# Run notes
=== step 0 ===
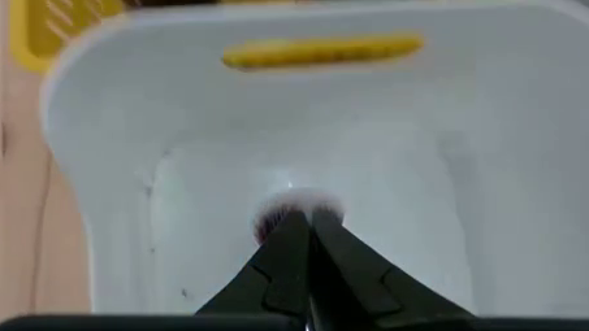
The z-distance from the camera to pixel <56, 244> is 158 mm.
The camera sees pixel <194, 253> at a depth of 162 mm.
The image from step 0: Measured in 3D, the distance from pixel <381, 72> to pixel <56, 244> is 136 mm.
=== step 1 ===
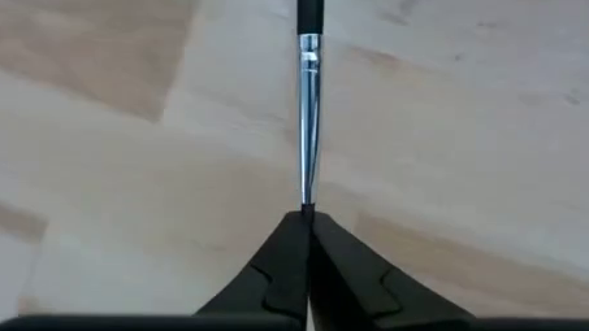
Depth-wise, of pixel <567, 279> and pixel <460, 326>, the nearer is pixel <460, 326>.
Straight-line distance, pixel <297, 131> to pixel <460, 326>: 107 mm.
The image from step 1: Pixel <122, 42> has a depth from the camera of 140 mm.
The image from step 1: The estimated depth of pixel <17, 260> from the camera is 141 mm.
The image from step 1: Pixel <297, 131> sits 141 mm from the camera.
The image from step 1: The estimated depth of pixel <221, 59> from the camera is 140 mm.
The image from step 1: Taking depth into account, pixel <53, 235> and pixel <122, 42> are 71 mm apart.
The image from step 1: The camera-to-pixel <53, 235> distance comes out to 141 mm.
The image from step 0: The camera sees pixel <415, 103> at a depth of 158 mm.
